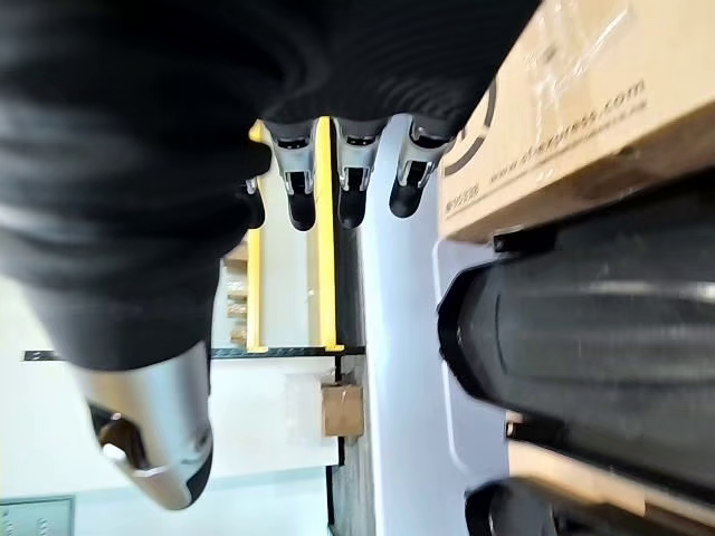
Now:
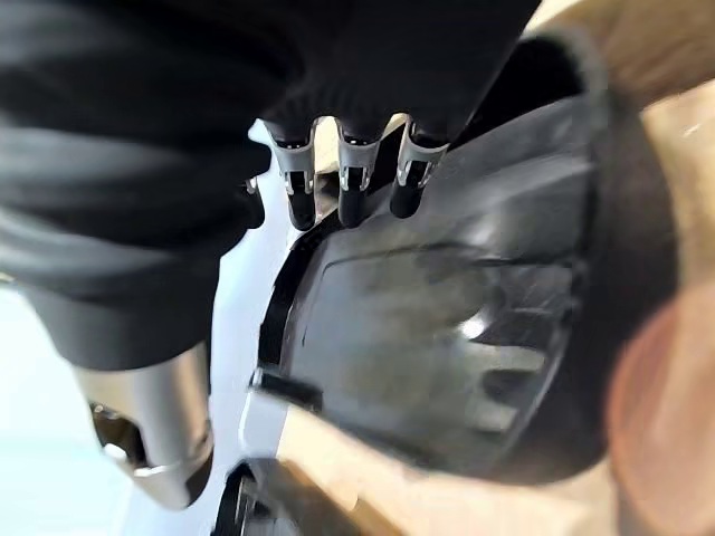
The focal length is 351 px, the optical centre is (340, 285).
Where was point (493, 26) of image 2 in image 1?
on the gripper
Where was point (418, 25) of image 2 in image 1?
on the gripper
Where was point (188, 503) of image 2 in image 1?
on the gripper
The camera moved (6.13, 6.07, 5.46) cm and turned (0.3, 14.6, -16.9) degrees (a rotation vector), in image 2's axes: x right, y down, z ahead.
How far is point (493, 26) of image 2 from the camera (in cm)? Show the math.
In image 1: it moves with the camera, so can't triangulate
Estimated depth ≈ 6.2 cm
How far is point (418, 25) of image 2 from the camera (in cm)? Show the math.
In image 1: it moves with the camera, so can't triangulate
Estimated depth ≈ 6.0 cm
